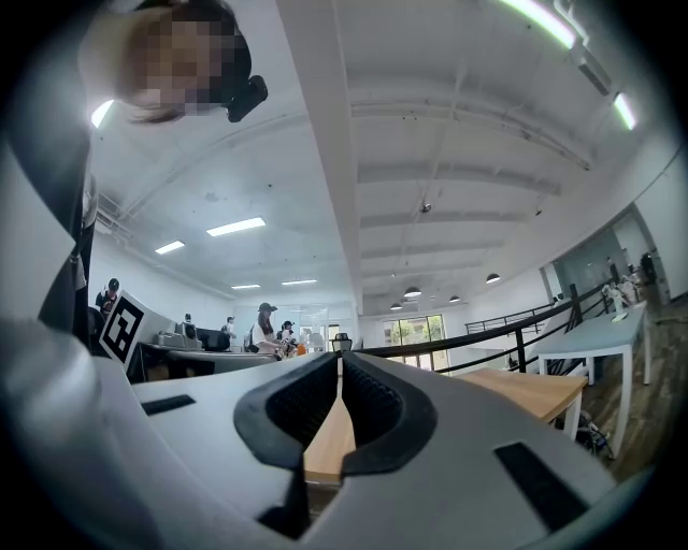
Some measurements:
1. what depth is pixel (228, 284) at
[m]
6.49
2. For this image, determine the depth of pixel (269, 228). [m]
3.96
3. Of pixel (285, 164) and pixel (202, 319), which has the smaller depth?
pixel (285, 164)
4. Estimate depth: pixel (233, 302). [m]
6.64
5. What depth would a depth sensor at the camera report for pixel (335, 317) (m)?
6.63
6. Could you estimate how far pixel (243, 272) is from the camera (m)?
6.22
